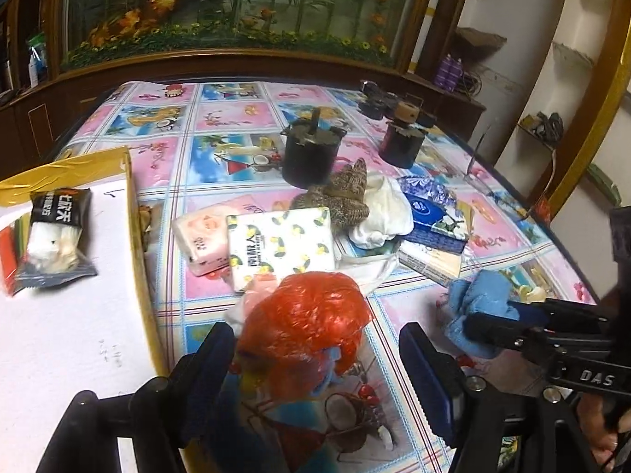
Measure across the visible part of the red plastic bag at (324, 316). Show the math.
True size ≈ 6.3 cm
Edge pixels: (262, 369), (358, 288)
Apparent size = √((358 − 262)² + (369 − 288)²) = 126 px
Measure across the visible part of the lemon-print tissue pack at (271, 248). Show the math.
True size ≈ 7.3 cm
Edge pixels: (229, 253), (332, 243)
Apparent size = √((332 − 229)² + (253 − 243)²) = 103 px
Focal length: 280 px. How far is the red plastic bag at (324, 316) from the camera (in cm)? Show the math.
Depth = focal length × true size ÷ apparent size = 280 × 6.3 ÷ 126 = 14.0 cm
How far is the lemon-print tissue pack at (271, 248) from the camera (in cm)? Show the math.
Depth = focal length × true size ÷ apparent size = 280 × 7.3 ÷ 103 = 19.8 cm
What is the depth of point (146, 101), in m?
0.42
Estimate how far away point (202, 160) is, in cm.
31.9
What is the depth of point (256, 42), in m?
1.05
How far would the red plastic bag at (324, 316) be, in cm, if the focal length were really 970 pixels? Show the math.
Depth = focal length × true size ÷ apparent size = 970 × 6.3 ÷ 126 = 48.5 cm
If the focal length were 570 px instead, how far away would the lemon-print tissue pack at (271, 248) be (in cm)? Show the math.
Depth = focal length × true size ÷ apparent size = 570 × 7.3 ÷ 103 = 40.4 cm
